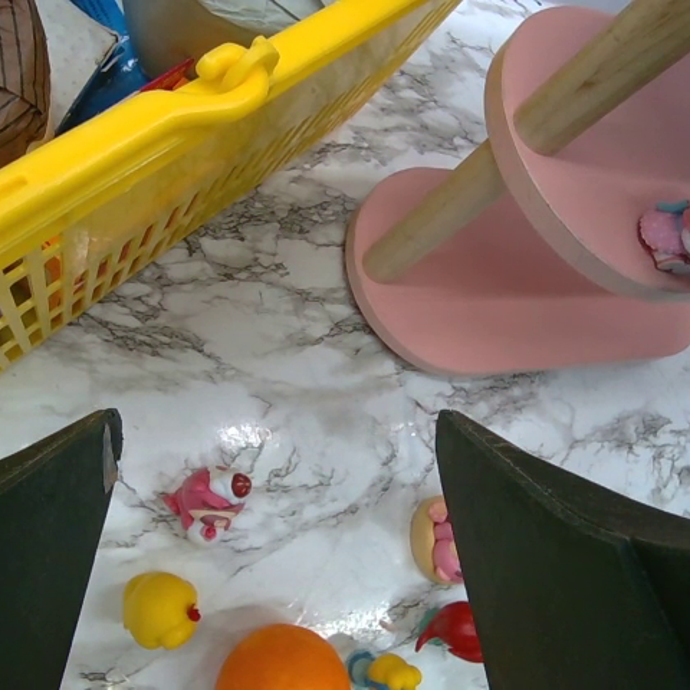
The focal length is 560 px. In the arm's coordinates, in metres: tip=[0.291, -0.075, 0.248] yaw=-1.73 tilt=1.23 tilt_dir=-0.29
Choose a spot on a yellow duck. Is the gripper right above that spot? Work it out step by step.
Yellow duck: at (160, 600)
Going straight down, the gripper lands at: (158, 495)
Offset right in the picture ≈ -0.002 m
Offset up in the picture ≈ -0.058 m
Picture right, in the arm's axes = (cos(yaw), sin(yaw)) = (cos(-1.73), sin(-1.73)) = (-0.159, -0.987)
Picture up, in the arm's axes = (-sin(yaw), cos(yaw)) = (0.987, -0.159)
Move = offset right * picture right + offset up * picture up = -0.002 * (-0.159, -0.987) + (-0.058) * (0.987, -0.159) = (-0.057, 0.011) m
Goal = tip + move = (0.291, -0.075) + (-0.057, 0.011) = (0.234, -0.064) m
Length of the move = sqrt((-0.057)^2 + 0.011^2) = 0.058 m
Lined up (within 0.02 m)? 0.058 >= 0.02, so no
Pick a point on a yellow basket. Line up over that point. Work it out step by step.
Yellow basket: at (48, 233)
Going straight down, the gripper lands at: (158, 495)
Offset right in the picture ≈ -0.062 m
Offset up in the picture ≈ 0.047 m
Picture right, in the arm's axes = (cos(yaw), sin(yaw)) = (cos(-1.73), sin(-1.73)) = (-0.159, -0.987)
Picture up, in the arm's axes = (-sin(yaw), cos(yaw)) = (0.987, -0.159)
Move = offset right * picture right + offset up * picture up = -0.062 * (-0.159, -0.987) + 0.047 * (0.987, -0.159) = (0.056, 0.054) m
Goal = tip + move = (0.291, -0.075) + (0.056, 0.054) = (0.347, -0.021) m
Length of the move = sqrt(0.056^2 + 0.054^2) = 0.078 m
Lined up already (within 0.02 m)? 0.078 >= 0.02, so no
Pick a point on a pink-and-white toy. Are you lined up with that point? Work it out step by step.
Pink-and-white toy: at (212, 496)
Going straight down, the gripper lands at: (158, 495)
Offset right in the picture ≈ 0.022 m
Offset up in the picture ≈ -0.005 m
Picture right, in the arm's axes = (cos(yaw), sin(yaw)) = (cos(-1.73), sin(-1.73)) = (-0.159, -0.987)
Picture up, in the arm's axes = (-sin(yaw), cos(yaw)) = (0.987, -0.159)
Move = offset right * picture right + offset up * picture up = 0.022 * (-0.159, -0.987) + (-0.005) * (0.987, -0.159) = (-0.008, -0.021) m
Goal = tip + move = (0.291, -0.075) + (-0.008, -0.021) = (0.283, -0.096) m
Length of the move = sqrt((-0.008)^2 + (-0.021)^2) = 0.022 m
Lined up (within 0.02 m)? 0.022 >= 0.02, so no
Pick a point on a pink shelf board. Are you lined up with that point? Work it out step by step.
Pink shelf board: at (684, 130)
Going straight down, the gripper lands at: (158, 495)
Offset right in the picture ≈ 0.262 m
Offset up in the picture ≈ 0.200 m
Picture right, in the arm's axes = (cos(yaw), sin(yaw)) = (cos(-1.73), sin(-1.73)) = (-0.159, -0.987)
Picture up, in the arm's axes = (-sin(yaw), cos(yaw)) = (0.987, -0.159)
Move = offset right * picture right + offset up * picture up = 0.262 * (-0.159, -0.987) + 0.200 * (0.987, -0.159) = (0.156, -0.290) m
Goal = tip + move = (0.291, -0.075) + (0.156, -0.290) = (0.447, -0.365) m
Length of the move = sqrt(0.156^2 + (-0.290)^2) = 0.329 m
Lined up (within 0.02 m)? 0.329 >= 0.02, so no
